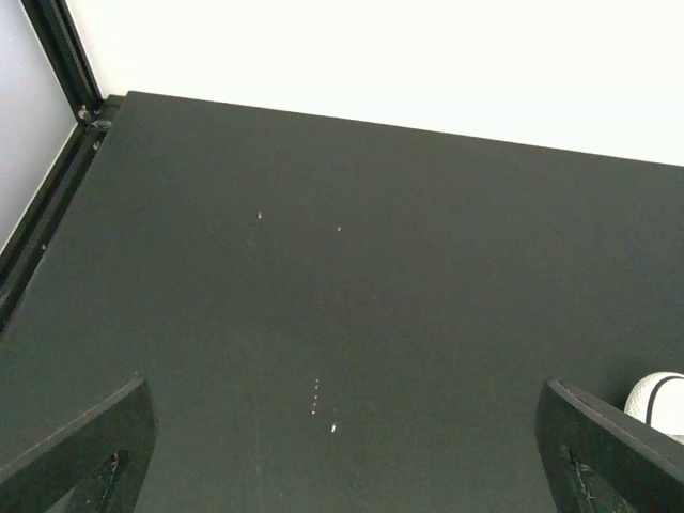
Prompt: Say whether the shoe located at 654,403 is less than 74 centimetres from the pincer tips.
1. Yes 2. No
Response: 1. Yes

